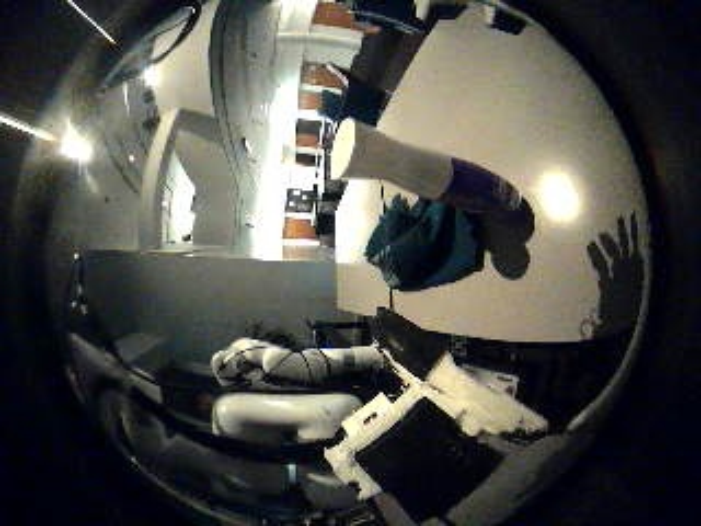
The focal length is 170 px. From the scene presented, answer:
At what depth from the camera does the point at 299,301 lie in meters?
2.090

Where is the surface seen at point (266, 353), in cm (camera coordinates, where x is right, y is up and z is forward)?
(-25.6, -28.5, 42.4)

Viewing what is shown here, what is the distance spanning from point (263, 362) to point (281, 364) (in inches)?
2.30

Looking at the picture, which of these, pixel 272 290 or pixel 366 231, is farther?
pixel 272 290

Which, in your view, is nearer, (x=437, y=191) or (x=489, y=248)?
(x=437, y=191)

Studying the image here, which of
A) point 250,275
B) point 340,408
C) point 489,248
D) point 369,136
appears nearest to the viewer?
point 369,136

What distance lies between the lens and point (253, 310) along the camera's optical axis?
188.8 centimetres

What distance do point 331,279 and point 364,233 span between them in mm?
1554

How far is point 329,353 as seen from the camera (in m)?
0.545

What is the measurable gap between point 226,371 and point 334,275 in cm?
190.0

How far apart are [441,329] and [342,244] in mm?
938

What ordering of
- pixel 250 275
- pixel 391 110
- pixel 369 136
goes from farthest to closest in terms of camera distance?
1. pixel 250 275
2. pixel 391 110
3. pixel 369 136

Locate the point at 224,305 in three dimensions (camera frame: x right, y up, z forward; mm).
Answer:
(-1617, -593, 1754)

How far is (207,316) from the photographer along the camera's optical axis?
166.7 cm

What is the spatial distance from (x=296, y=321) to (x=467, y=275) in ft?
7.248

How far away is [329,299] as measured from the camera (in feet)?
7.317

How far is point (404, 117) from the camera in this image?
0.444 metres

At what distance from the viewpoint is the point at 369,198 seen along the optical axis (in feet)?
2.418

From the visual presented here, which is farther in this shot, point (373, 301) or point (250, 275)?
point (250, 275)

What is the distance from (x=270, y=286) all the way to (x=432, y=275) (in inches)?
80.30

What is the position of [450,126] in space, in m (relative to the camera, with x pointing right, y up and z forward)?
(0.223, 0.302, 0.271)

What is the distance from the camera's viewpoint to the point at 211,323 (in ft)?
5.547

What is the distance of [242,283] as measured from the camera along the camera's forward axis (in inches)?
72.00
